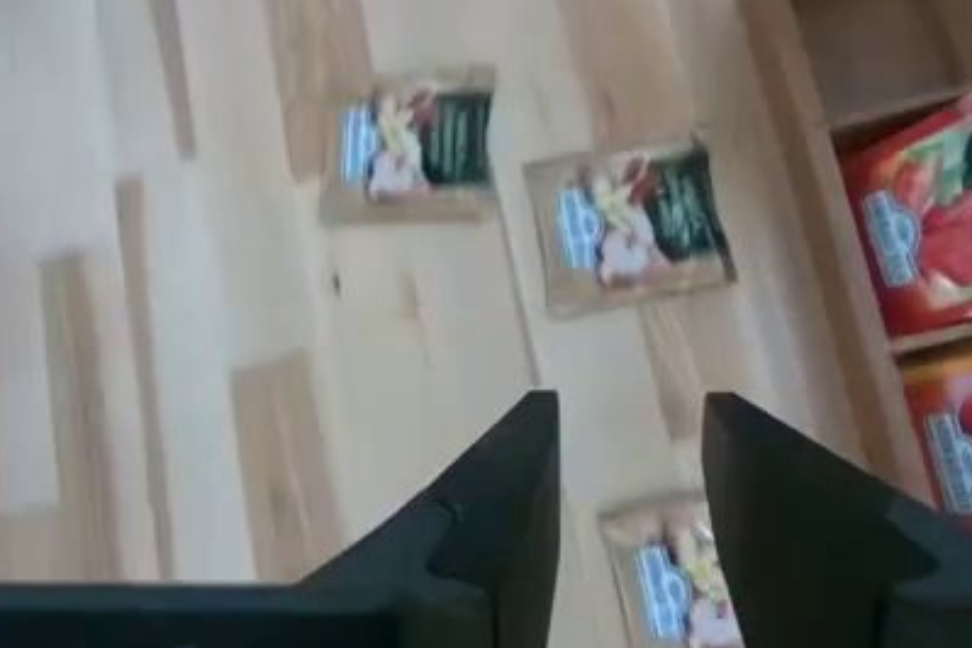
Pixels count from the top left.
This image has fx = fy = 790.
**Determine the left-right offset of the paper tea sachet located at x=410, y=169 from the fingertips. Answer in a sentence.**
Seen from the wrist camera, the paper tea sachet located at x=410, y=169 is offset from the fingertips by 73 millimeters left.

**how far ahead along the gripper direction is the paper tea sachet located at x=410, y=169
Answer in a sentence.**
Ignoring sideways offset, the paper tea sachet located at x=410, y=169 is ahead of the fingertips along the approach axis by 236 millimeters.

